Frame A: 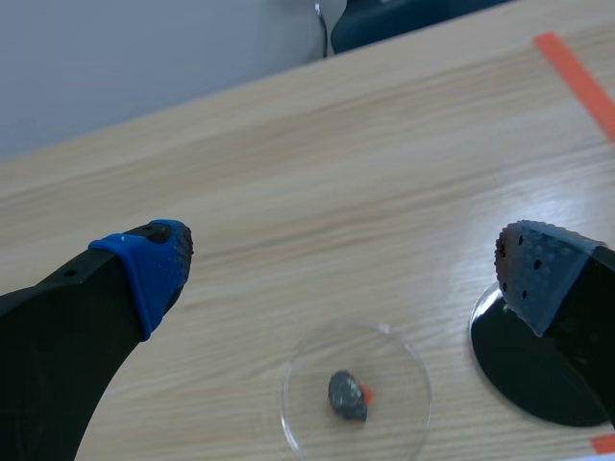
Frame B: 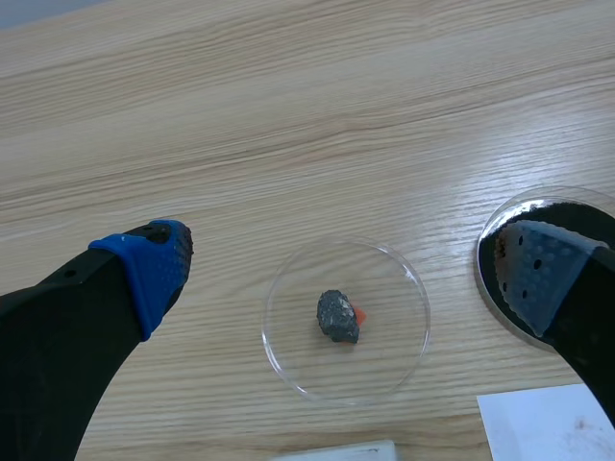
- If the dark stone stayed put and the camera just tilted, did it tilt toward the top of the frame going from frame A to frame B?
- no
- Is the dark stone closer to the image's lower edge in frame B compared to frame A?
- no
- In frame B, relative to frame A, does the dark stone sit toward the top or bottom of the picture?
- top
